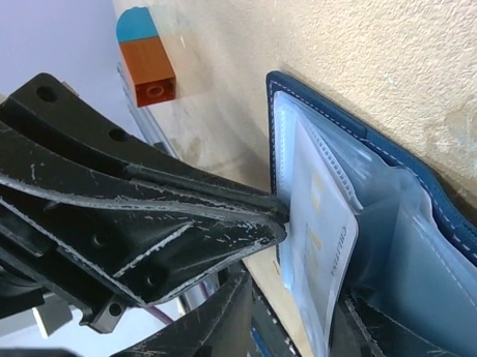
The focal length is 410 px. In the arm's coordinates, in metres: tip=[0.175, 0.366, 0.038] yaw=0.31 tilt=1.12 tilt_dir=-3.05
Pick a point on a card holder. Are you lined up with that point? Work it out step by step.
Card holder: at (452, 303)
Going straight down, the gripper lands at: (304, 274)
Error right in the image ≈ 0.056 m
Error up in the image ≈ 0.039 m (as if seen from straight overhead; perspective puts the point's pixel below the landing spot)
Image right, in the arm's axes = (cos(yaw), sin(yaw)) = (cos(0.31), sin(0.31)) = (0.952, 0.305)
Image up, in the arm's axes = (-sin(yaw), cos(yaw)) = (-0.305, 0.952)
Move = error right × image right + error up × image up = 0.056 × (0.952, 0.305) + 0.039 × (-0.305, 0.952) = (0.041, 0.054) m
Target = tip + move = (0.175, 0.366) + (0.041, 0.054) = (0.216, 0.420) m
Length of the move = √(0.041² + 0.054²) = 0.068 m
Lined up (within 0.02 m)? 0.068 ≥ 0.02, so no
